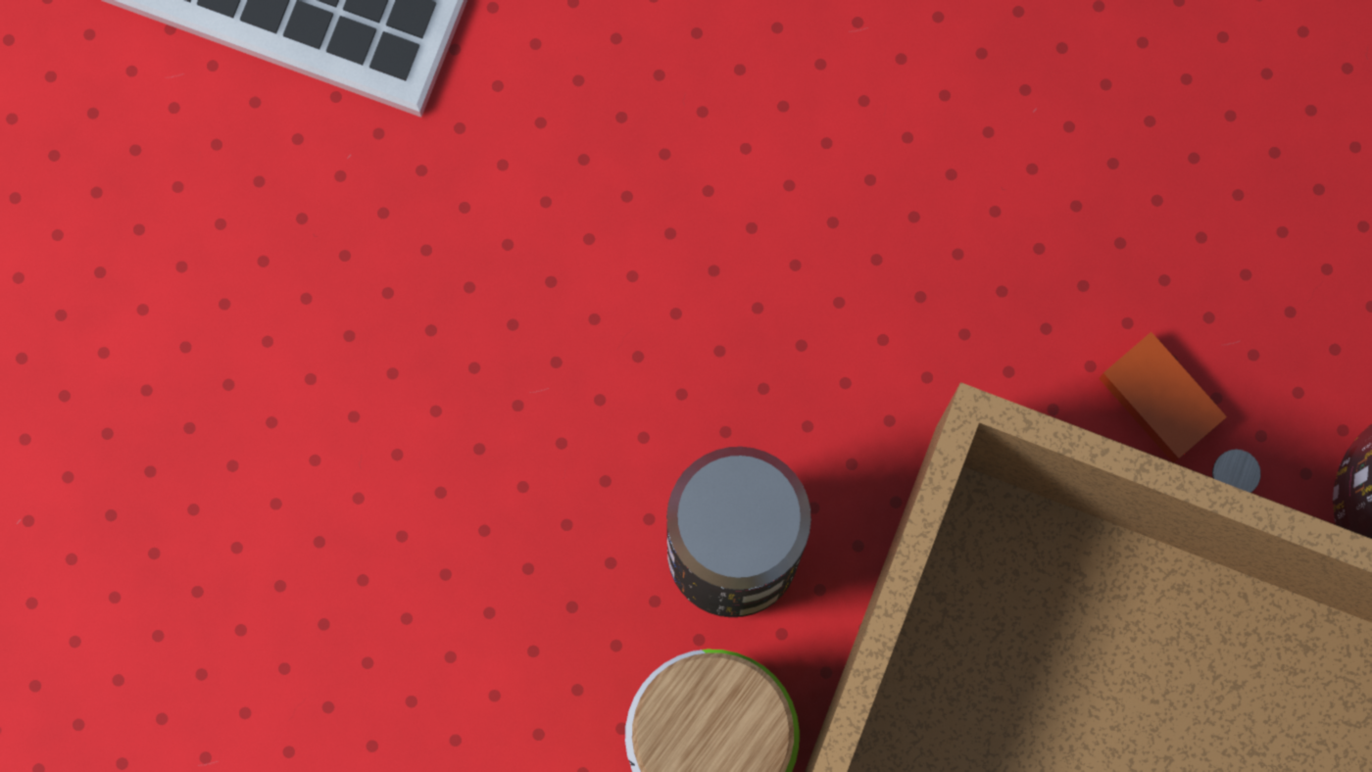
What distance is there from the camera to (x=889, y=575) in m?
1.255

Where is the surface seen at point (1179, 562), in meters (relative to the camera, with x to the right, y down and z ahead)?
(0.200, 0.072, 1.373)

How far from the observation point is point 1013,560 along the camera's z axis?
1373 mm

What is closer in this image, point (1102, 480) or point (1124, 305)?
point (1102, 480)

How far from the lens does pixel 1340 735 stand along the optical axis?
1363 millimetres

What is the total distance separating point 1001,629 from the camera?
1.369 m

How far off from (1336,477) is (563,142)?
344mm

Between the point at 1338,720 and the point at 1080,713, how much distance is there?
104 mm

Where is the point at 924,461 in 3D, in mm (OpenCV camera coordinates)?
(95, 30, 1352)

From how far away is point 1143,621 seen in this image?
1370mm

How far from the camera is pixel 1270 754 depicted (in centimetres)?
136.2

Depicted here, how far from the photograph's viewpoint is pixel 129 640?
137.0 centimetres

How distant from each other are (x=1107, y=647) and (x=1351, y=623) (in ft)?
0.326

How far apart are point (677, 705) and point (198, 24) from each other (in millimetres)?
357

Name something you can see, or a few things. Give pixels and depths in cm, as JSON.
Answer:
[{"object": "can", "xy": [736, 530], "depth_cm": 124.3}]

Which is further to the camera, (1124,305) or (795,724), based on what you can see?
(1124,305)

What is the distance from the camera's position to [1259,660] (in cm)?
136.7
